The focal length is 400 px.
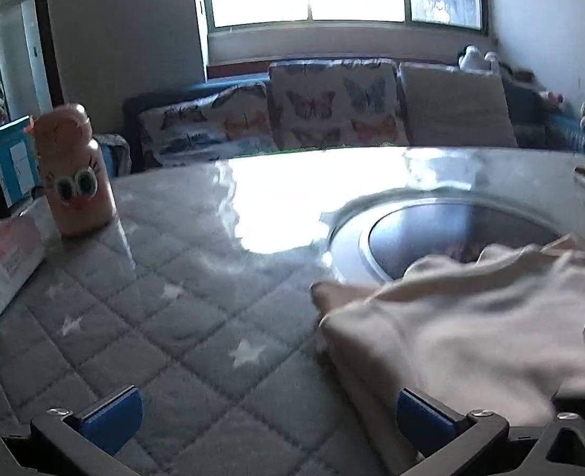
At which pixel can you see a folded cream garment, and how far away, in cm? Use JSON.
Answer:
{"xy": [480, 324], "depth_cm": 22.4}

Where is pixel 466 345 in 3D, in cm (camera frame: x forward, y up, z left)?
(20.1, -5.7, -9.9)

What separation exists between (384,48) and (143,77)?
1580 millimetres

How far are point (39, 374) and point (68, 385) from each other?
0.03m

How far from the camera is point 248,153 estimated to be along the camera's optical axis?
1.68m

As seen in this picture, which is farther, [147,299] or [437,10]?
[437,10]

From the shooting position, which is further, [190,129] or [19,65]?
[19,65]

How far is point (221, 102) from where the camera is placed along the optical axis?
1726mm

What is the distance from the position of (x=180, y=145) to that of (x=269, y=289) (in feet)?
4.92

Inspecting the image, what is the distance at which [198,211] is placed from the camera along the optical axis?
17.79 inches

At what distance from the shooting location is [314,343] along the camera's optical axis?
24.5 cm

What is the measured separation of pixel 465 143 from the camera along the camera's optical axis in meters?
1.81

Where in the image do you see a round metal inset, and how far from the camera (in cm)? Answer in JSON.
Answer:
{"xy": [454, 239], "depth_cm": 36.8}

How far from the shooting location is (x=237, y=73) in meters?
2.06

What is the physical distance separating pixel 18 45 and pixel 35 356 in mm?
4247

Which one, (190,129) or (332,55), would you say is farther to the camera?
(332,55)

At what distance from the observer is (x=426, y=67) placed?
1.79 meters

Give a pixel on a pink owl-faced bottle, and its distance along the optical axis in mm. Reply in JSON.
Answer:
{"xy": [73, 170], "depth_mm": 392}

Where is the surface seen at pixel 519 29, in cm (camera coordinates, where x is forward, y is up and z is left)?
(215.9, 152.0, -158.5)

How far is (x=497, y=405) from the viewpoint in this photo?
163 mm
